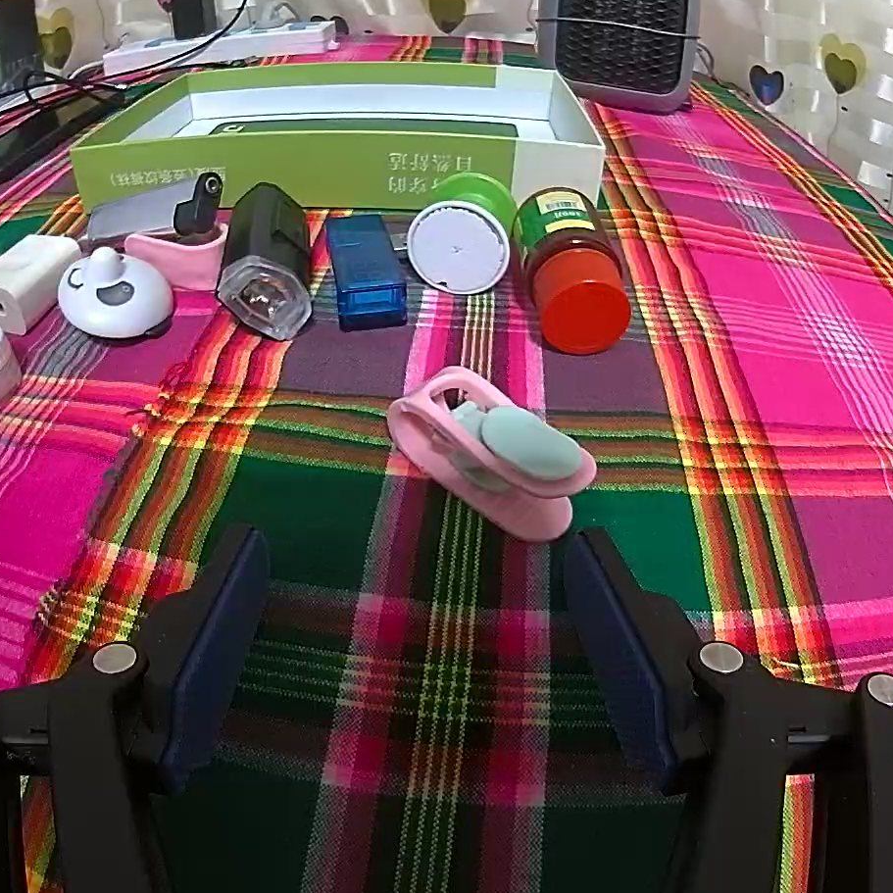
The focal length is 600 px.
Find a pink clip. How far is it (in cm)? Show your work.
Position in the image: (533, 510)
Edges: (410, 394), (572, 511)
Span in pixels = sqrt((572 - 410)^2 + (511 - 394)^2) = 200 px
Real span ≈ 4.5 cm
Distance from the camera = focal length * real span / span in pixels = 600 * 4.5 / 200 = 13.5 cm
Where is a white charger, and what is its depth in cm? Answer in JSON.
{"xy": [11, 293], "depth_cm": 17.5}
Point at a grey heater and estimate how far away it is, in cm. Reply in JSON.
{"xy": [620, 1], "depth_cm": 33.9}
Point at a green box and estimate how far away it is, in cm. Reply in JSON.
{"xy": [343, 134], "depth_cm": 22.4}
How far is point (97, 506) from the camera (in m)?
0.133
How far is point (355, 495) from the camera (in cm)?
13.9
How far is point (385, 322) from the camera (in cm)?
18.6
